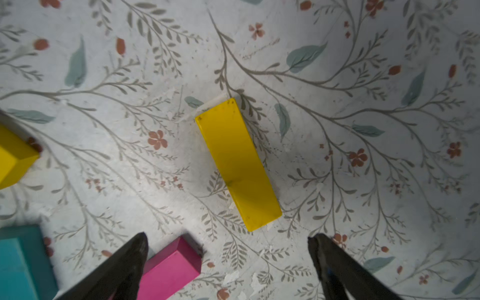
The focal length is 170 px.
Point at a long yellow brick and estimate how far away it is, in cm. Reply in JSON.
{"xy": [237, 164], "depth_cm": 11.8}
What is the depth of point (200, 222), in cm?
14.1
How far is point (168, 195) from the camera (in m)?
0.134
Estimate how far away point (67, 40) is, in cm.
10.8
